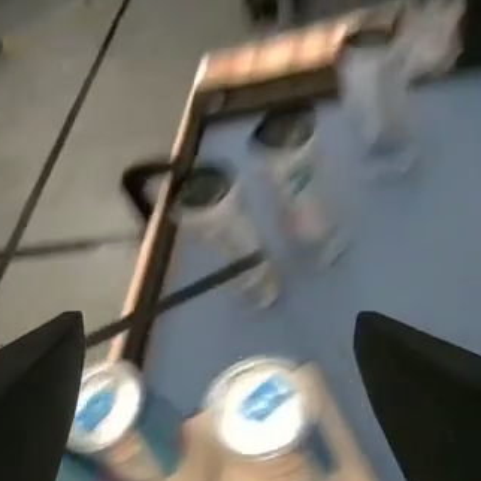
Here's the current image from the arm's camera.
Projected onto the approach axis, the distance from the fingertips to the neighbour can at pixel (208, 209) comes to 0.279 meters.
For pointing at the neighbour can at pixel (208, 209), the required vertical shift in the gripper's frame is down.
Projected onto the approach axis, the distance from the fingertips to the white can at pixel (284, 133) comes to 0.321 meters.
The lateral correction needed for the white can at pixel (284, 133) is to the right.
